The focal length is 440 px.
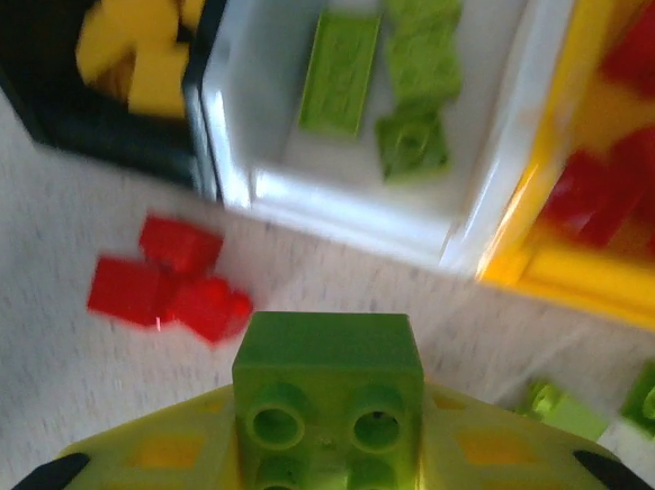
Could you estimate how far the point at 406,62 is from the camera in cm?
20.9

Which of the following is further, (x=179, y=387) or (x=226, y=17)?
(x=179, y=387)

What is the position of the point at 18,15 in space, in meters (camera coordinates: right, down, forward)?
(-0.145, -0.108, 0.203)

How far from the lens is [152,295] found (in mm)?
220

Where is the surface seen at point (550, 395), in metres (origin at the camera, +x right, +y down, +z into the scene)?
(0.094, 0.064, 0.186)

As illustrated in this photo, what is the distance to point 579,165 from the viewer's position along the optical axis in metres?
0.186

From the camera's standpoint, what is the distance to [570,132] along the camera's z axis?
139 mm

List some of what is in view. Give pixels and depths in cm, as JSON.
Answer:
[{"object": "green brick", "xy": [328, 363], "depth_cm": 7.7}, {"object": "red bricks", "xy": [601, 194], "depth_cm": 18.4}, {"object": "white bin", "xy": [331, 211], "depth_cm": 19.6}]

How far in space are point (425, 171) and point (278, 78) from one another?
0.267 feet

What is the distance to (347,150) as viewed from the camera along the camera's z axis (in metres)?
0.232

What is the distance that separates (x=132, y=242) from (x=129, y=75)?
95 mm

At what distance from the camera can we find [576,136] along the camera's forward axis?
0.208m

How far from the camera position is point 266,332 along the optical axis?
87 mm

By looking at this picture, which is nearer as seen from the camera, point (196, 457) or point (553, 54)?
point (196, 457)

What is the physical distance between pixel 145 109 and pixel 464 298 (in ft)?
0.618

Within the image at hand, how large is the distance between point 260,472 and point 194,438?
0.060 ft

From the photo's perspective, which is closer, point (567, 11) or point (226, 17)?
point (567, 11)

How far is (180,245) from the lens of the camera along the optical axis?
0.717 ft
